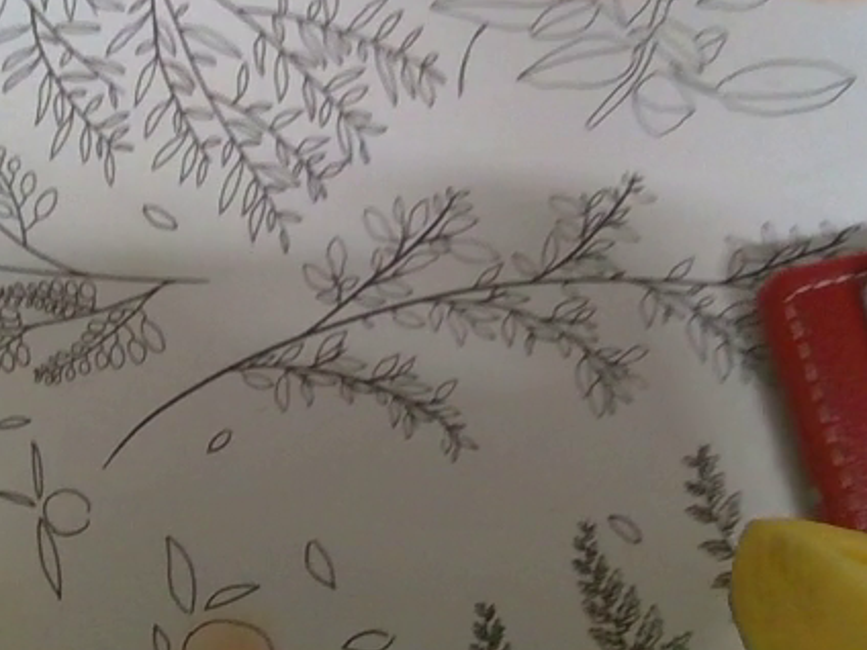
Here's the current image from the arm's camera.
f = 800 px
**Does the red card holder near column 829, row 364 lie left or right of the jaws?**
right

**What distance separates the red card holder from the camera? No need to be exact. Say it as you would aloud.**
one hundred eight millimetres

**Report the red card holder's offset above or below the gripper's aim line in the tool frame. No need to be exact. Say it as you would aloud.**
thirteen millimetres up

